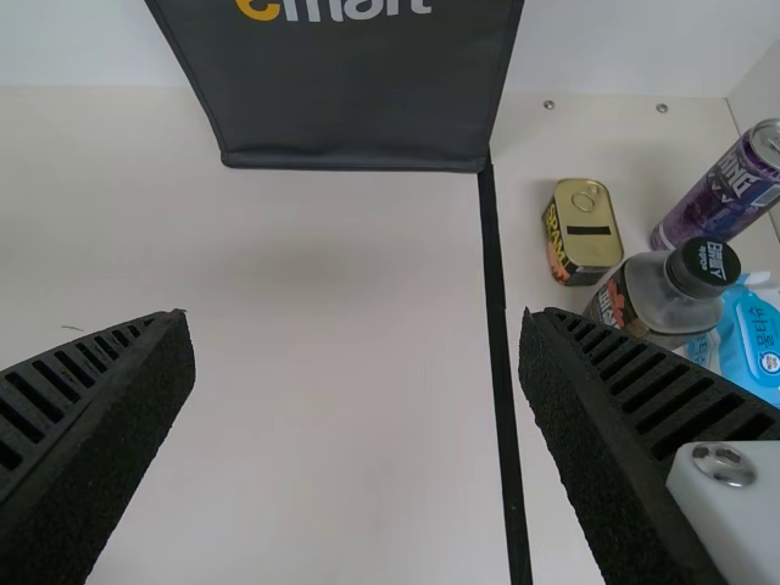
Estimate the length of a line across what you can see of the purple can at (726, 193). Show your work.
Physical size ~ 5.8 cm
Endpoints: (706, 174), (755, 221)
Apparent size = sqrt((755 - 706)**2 + (221 - 174)**2) = 68 px
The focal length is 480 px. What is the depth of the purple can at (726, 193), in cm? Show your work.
Distance from the camera = focal length * physical size / apparent size = 480 * 5.8 / 68 = 40.9 cm
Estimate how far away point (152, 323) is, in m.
0.101
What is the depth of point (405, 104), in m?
0.460
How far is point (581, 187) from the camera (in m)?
0.488
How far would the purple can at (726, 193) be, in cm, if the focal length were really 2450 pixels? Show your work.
Distance from the camera = focal length * physical size / apparent size = 2450 * 5.8 / 68 = 209.0 cm
